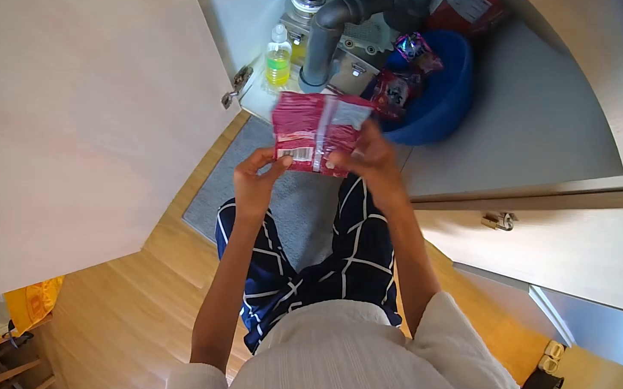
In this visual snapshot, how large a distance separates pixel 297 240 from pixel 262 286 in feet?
0.884

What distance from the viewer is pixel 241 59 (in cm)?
50.6

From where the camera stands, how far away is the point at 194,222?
2.449ft

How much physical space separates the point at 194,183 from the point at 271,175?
0.475m

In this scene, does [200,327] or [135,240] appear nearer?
[200,327]

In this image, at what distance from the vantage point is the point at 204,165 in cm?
74.4

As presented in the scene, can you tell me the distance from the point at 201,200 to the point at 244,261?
0.471m

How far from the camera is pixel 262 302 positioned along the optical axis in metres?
0.502

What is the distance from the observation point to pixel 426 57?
58.5 cm

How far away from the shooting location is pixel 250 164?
36.4 centimetres

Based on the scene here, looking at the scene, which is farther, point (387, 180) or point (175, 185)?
point (175, 185)

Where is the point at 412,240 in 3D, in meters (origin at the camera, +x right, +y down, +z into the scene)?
(0.137, 0.060, 0.333)

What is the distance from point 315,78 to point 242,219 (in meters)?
0.324

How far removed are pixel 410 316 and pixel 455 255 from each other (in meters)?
0.414

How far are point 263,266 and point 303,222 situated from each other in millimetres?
267

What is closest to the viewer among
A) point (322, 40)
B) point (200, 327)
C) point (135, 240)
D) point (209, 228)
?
point (200, 327)

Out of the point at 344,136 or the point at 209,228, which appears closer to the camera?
the point at 344,136

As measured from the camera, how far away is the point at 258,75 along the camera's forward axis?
2.052ft

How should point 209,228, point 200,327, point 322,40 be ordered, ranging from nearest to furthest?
point 200,327, point 322,40, point 209,228

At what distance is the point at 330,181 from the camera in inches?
30.93

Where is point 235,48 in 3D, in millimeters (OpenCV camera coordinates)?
(-143, -294, 451)

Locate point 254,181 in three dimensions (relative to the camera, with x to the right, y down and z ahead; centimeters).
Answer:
(-7.8, -1.8, 35.5)

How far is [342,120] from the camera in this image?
306 millimetres
